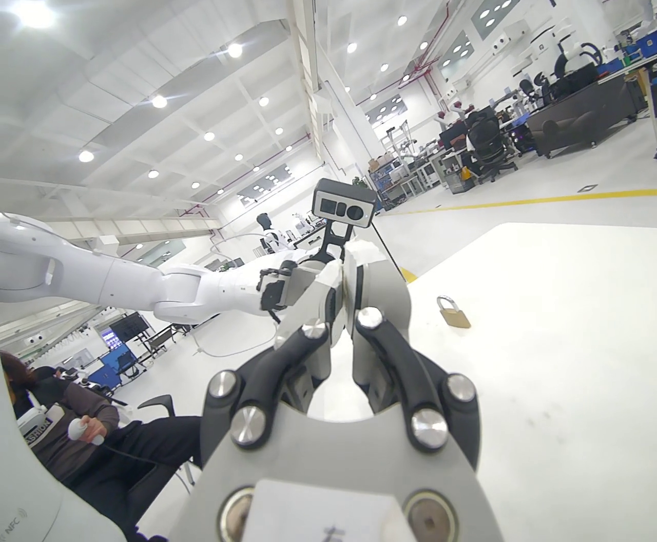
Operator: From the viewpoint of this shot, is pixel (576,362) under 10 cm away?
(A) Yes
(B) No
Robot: (B) No
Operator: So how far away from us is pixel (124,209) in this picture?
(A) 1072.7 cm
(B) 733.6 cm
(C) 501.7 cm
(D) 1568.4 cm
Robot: (C) 501.7 cm
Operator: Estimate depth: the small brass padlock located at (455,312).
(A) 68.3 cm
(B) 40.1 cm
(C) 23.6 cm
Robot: (B) 40.1 cm
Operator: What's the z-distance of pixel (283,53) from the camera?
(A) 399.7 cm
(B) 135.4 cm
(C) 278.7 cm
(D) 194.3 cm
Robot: (A) 399.7 cm
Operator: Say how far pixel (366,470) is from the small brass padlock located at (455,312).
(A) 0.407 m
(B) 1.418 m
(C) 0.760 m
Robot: (A) 0.407 m
